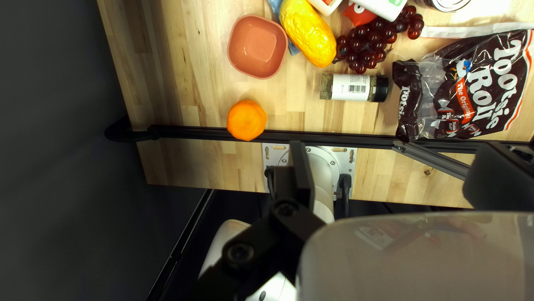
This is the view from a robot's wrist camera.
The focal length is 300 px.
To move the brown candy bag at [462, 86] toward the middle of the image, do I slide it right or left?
left
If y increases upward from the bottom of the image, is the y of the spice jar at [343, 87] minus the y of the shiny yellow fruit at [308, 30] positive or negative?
negative
